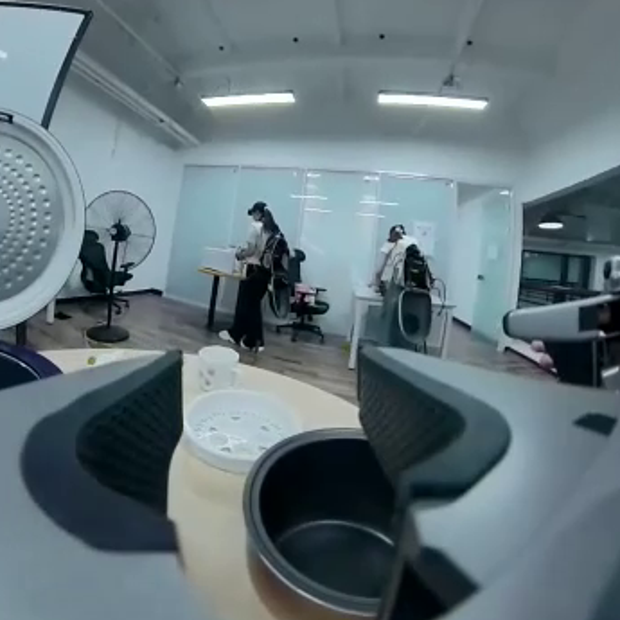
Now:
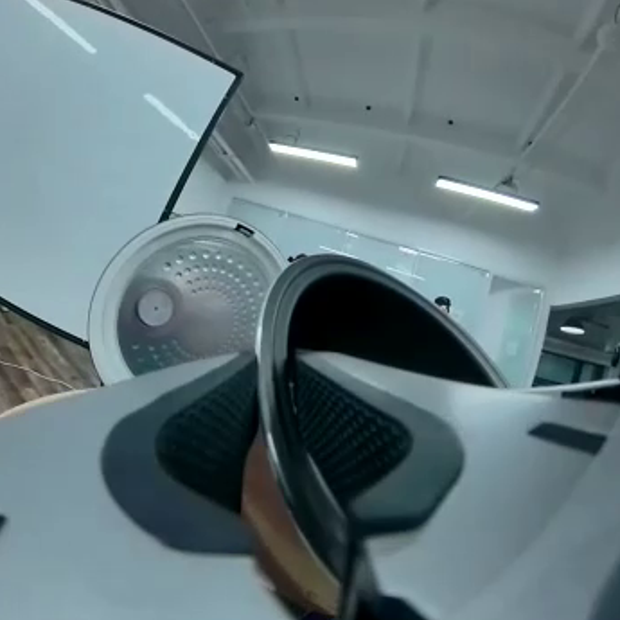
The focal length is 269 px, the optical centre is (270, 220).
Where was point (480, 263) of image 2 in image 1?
[443, 173]
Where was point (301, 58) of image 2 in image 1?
[212, 4]
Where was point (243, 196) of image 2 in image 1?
[194, 162]
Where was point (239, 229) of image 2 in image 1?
[1, 117]
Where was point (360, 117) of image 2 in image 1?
[288, 51]
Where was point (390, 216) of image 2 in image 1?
[344, 145]
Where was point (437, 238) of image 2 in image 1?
[395, 157]
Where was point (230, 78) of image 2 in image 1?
[79, 18]
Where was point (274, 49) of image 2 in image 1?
[183, 2]
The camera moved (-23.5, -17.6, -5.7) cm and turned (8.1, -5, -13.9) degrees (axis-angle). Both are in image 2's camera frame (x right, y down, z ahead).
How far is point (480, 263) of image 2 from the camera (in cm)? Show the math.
Same point in image 1: (443, 173)
Lens distortion: too large to triangulate
Depth ≈ 336.1 cm
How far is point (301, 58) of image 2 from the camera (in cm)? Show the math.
Same point in image 1: (212, 4)
Lens distortion: too large to triangulate
Depth ≈ 311.7 cm
